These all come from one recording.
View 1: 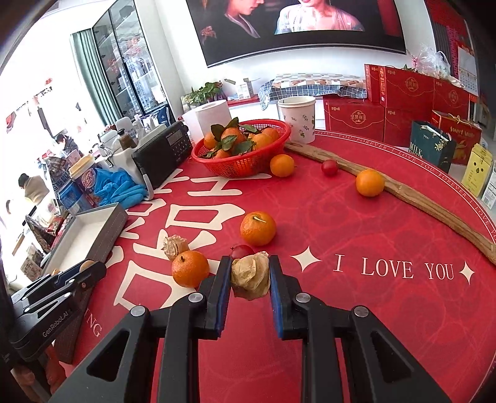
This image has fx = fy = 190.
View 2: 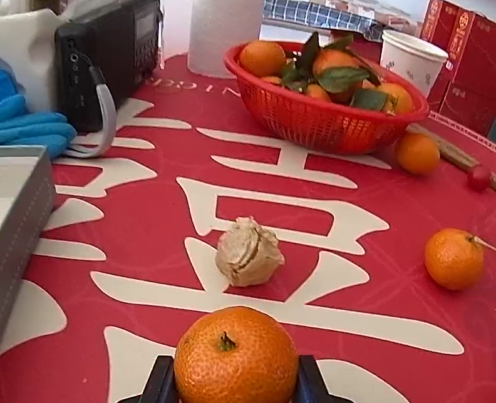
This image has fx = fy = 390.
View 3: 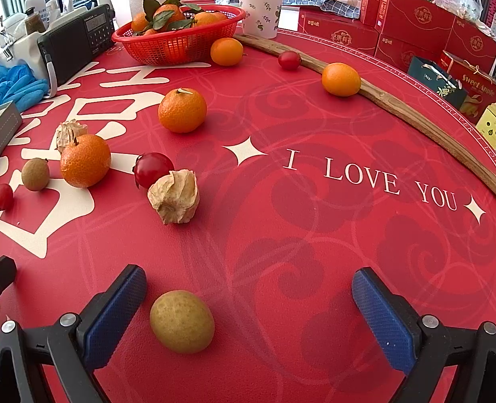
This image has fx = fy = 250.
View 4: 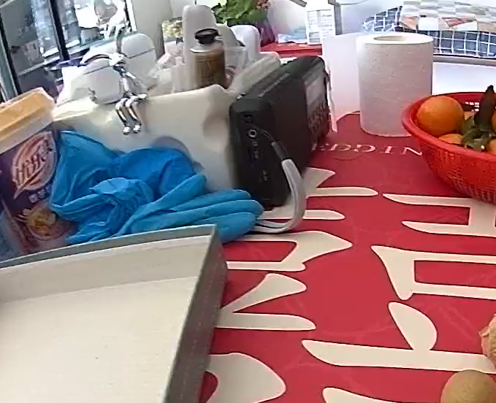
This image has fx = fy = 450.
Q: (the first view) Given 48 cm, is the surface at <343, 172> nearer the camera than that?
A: yep
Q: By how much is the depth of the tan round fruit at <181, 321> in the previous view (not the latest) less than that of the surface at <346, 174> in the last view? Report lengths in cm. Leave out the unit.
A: 28.7
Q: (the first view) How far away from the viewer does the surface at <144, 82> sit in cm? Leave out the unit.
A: 153.5
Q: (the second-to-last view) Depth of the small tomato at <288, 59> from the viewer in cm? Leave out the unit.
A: 22.4
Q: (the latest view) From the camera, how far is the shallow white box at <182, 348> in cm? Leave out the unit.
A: 18.4
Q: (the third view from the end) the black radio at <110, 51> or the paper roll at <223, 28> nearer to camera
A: black radio
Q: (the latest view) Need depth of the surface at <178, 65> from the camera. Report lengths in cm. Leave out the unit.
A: 32.0
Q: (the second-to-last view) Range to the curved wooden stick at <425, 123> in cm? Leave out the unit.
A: 17.9
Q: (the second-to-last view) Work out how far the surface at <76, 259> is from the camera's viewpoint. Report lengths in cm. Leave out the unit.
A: 11.5
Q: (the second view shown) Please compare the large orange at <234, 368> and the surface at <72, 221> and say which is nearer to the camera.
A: large orange at <234, 368>
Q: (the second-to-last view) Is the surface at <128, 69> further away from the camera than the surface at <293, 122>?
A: yep
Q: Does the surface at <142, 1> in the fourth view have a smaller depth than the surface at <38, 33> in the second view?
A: nope
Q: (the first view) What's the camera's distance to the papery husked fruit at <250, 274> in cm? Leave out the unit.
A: 10.4
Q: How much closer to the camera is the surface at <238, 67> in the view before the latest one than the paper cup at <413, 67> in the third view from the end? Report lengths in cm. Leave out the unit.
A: 9.8
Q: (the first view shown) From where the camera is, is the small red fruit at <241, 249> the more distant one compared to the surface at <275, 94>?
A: nope
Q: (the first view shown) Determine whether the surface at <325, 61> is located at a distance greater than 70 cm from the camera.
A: yep
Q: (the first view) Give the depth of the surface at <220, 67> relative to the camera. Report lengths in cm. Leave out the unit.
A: 146.7
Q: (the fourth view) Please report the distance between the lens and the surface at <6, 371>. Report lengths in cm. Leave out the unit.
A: 24.7
